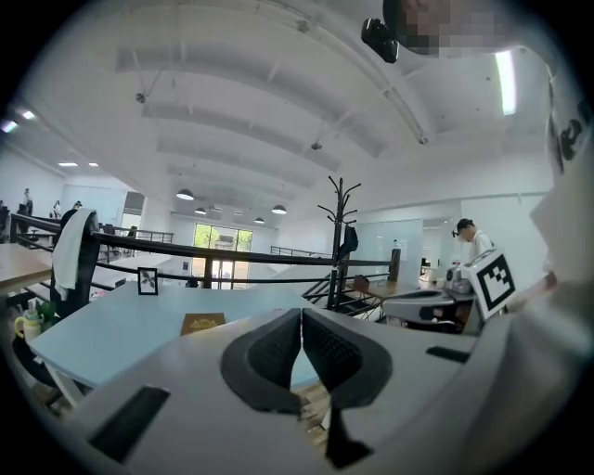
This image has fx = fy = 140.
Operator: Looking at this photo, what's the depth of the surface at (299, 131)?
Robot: 2.82 m
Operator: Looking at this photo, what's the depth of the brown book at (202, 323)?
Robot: 0.41 m
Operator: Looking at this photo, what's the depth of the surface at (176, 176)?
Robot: 4.14 m
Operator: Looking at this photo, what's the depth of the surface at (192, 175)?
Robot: 4.38 m
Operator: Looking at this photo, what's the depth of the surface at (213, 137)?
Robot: 2.94 m
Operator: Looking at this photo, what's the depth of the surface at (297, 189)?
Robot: 5.50 m
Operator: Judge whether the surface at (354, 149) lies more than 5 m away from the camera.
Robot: No
